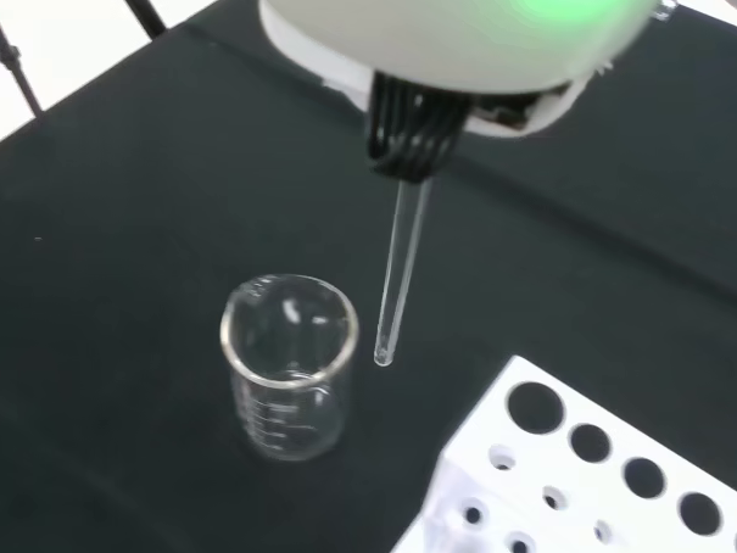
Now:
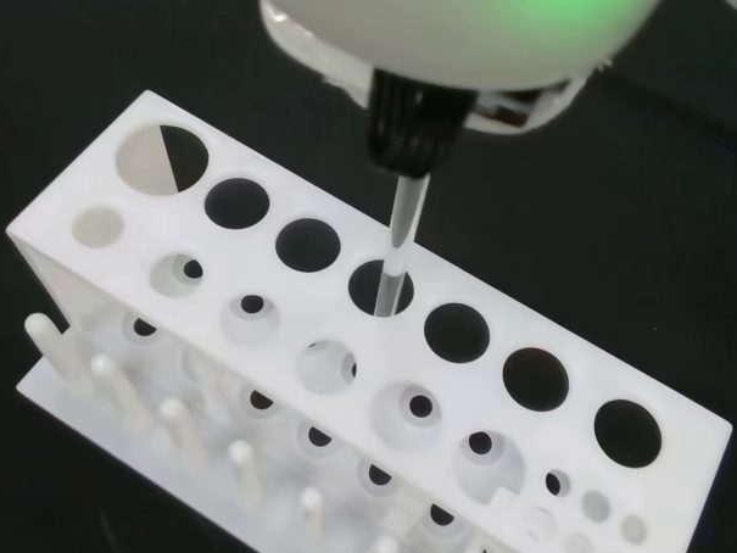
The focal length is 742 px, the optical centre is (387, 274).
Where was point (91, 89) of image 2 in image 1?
[414, 326]
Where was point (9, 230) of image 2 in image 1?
[446, 455]
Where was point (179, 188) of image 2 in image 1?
hidden
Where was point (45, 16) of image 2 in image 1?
[376, 269]
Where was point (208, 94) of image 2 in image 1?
[497, 333]
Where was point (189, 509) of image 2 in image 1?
out of view
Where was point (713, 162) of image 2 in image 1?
out of view
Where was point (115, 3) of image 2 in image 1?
[423, 260]
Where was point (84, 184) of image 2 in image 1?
[490, 424]
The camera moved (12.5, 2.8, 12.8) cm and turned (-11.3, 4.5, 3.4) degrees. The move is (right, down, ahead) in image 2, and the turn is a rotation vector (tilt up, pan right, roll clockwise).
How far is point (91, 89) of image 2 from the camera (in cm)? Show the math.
Same point in image 1: (414, 326)
Lens distortion: small
Corrected for the turn = (414, 326) rotated by (11.3, -4.5, -3.4) degrees = (354, 179)
Shift in x = 354 - 91 = 263 px
Pixels from centre = 354 - 387 = -33 px
Depth = (focal length × move right - pixels from centre × move ahead) / shift = (742 × 12.5 - (-33) × 12.8) / 263 = (9275 - (-422.4)) / 263 = 9697.4 / 263 = 36.9 cm
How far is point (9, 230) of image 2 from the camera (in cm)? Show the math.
Same point in image 1: (446, 455)
Lens distortion: small
Corrected for the turn = (446, 455) rotated by (11.3, -4.5, -3.4) degrees = (393, 303)
Shift in x = 393 - 9 = 384 px
Pixels from centre = 393 - 387 = 6 px
Depth = (focal length × move right - pixels from centre × move ahead) / shift = (742 × 12.5 - 6 × 12.8) / 384 = (9275 - 76.8) / 384 = 9198.2 / 384 = 24.0 cm
